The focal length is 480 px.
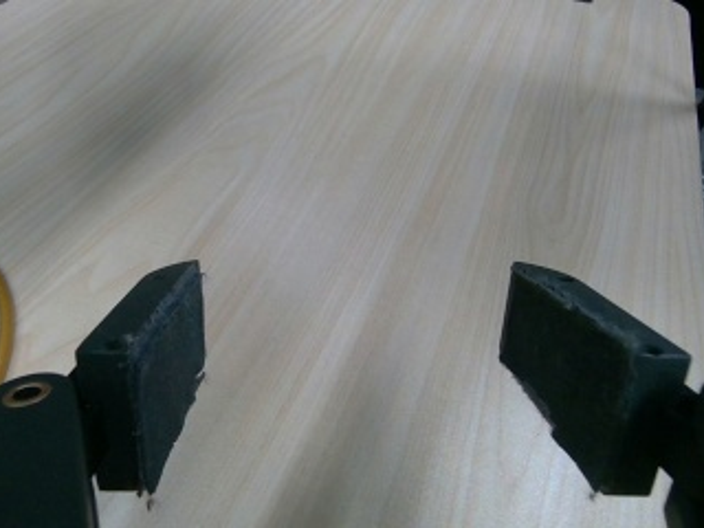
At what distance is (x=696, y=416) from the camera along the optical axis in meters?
0.070

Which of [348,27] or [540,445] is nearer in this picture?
[540,445]

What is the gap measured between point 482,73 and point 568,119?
2.57 inches

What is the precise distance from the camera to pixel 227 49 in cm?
32.4

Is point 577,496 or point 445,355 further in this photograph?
point 445,355

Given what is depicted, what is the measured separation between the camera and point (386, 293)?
211 mm

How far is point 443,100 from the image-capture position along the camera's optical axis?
30.6 cm

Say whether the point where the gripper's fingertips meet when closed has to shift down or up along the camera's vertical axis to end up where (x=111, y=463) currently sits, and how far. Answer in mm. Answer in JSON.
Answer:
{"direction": "down", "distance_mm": 23}

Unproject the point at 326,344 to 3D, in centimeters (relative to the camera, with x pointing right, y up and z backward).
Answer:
(-1.1, -3.2, -19.3)

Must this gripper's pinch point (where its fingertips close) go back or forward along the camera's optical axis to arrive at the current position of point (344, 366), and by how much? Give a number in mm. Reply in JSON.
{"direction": "forward", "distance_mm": 74}

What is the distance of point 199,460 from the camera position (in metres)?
0.161

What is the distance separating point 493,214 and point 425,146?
59 mm

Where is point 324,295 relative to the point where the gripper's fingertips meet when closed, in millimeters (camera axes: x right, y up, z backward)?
(-12, -6, -94)

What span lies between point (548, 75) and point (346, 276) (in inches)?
8.82

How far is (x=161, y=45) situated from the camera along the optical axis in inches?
12.66

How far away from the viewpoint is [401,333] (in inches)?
7.85

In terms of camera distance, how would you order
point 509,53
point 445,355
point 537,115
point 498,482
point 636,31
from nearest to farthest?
point 498,482, point 445,355, point 537,115, point 509,53, point 636,31

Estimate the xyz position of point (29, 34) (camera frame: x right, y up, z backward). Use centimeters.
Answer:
(-22.9, 16.4, -31.9)

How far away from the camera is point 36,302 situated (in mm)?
191

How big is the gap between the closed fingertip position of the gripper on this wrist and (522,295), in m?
0.037

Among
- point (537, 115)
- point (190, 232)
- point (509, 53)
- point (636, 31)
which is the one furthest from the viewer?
point (636, 31)

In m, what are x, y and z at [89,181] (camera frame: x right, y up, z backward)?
(-0.136, 0.043, -0.236)

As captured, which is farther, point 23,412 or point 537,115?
point 537,115

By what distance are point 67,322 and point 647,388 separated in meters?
0.197

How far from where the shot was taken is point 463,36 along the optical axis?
36.0 centimetres

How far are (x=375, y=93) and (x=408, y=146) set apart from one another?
0.177ft

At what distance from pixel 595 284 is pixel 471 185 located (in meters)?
0.077
